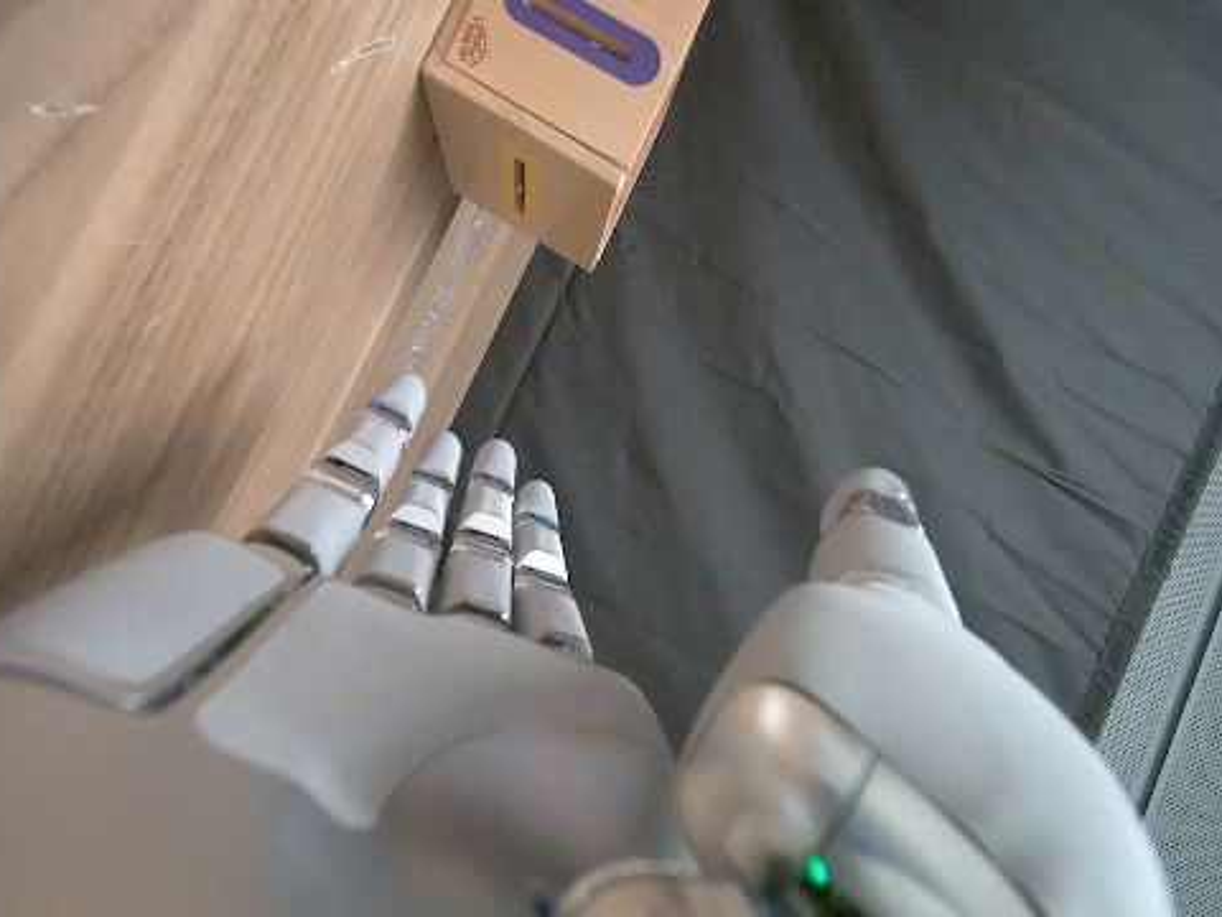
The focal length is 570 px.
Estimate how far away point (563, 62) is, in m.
0.226
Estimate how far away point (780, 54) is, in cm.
69.4
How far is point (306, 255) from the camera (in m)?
0.207
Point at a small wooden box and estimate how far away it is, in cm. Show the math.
Location: (556, 95)
Edges: (433, 40), (652, 136)
Apparent span = √((652 − 433)² + (136 − 40)²) = 239 px
True span ≈ 9.3 cm
Depth = focal length × true span ÷ apparent span = 570 × 9.3 ÷ 239 = 22.2 cm
